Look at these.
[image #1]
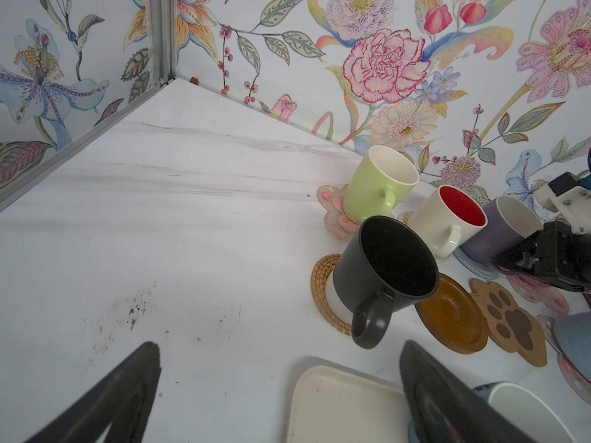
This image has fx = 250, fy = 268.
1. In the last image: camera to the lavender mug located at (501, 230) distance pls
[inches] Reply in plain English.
Along the camera's viewing axis, the lavender mug located at (501, 230) is 16.5 in out.
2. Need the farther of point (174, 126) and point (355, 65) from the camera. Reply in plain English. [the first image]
Seen from the camera, of point (174, 126) and point (355, 65) the further one is point (355, 65).
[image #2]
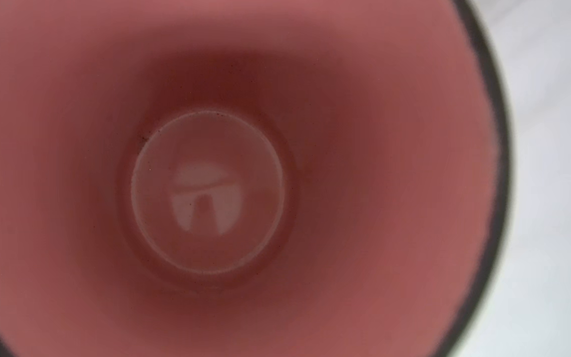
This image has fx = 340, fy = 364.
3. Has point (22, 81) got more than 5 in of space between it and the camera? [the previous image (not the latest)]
Yes.
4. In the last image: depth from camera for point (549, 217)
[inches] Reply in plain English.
Measured from the camera, point (549, 217) is 10.2 in away.
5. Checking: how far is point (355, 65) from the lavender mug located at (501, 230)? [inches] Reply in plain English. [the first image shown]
The Euclidean distance from point (355, 65) to the lavender mug located at (501, 230) measures 15.1 in.
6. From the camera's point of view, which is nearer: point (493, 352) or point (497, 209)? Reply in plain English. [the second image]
Point (493, 352) and point (497, 209) differ in depth, and the closer of them is point (497, 209).
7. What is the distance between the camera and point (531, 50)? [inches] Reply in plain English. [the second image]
From the lens, point (531, 50) is about 10.0 in away.
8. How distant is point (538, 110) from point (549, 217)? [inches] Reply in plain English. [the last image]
Measured point to point, point (549, 217) and point (538, 110) are 2.5 in apart.
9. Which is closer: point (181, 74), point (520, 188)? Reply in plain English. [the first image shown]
In the comparison between point (181, 74) and point (520, 188), the closer to the camera is point (181, 74).
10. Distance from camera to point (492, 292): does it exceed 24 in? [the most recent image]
No.
